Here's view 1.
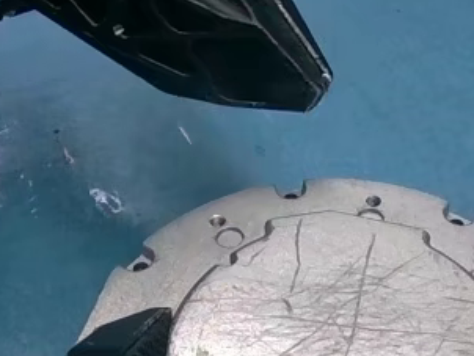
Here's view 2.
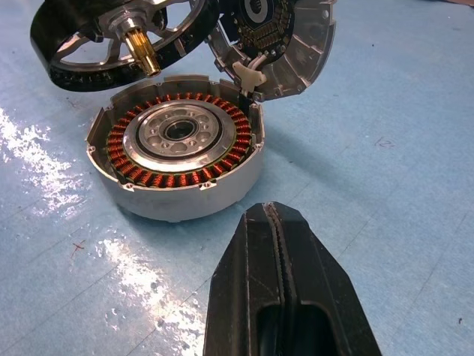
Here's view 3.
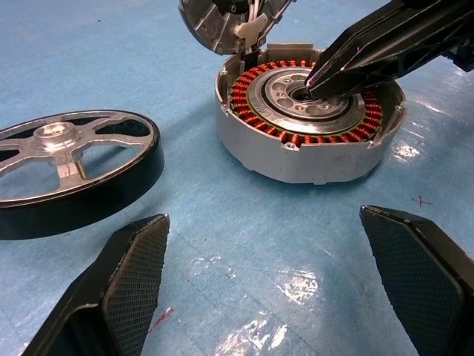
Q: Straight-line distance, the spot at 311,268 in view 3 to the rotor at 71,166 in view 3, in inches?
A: 3.9 inches
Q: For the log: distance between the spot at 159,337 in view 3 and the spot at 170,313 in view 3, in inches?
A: 0.3 inches
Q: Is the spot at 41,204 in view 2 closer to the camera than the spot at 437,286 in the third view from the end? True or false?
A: false
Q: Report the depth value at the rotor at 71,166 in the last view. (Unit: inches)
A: 4.0 inches
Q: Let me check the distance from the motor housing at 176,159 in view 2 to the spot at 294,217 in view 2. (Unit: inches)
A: 3.4 inches
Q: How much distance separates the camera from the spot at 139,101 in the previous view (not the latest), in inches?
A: 7.4 inches
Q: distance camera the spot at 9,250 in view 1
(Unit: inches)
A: 6.3 inches
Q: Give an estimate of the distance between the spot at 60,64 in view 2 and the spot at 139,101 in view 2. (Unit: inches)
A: 2.1 inches
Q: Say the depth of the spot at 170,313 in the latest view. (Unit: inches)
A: 4.0 inches
